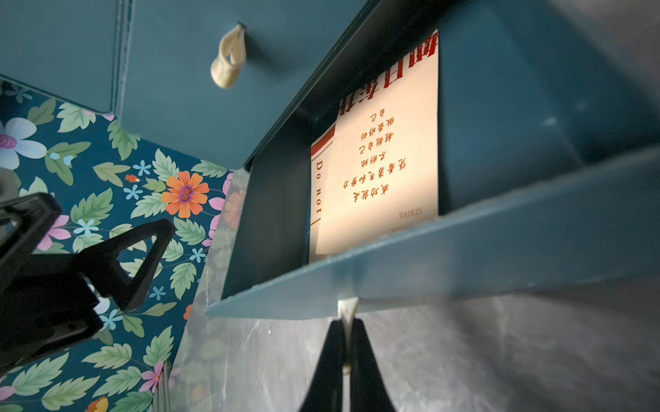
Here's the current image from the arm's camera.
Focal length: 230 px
What's the distance to point (415,125) from the camera position? (in centimeters) Digits only.
=> 13.0
What's the distance to point (399,138) from the camera position? (in centimeters) Digits only.
=> 13.6
What's the distance to point (112,181) from the camera position? (in centimeters) Digits only.
=> 48.6
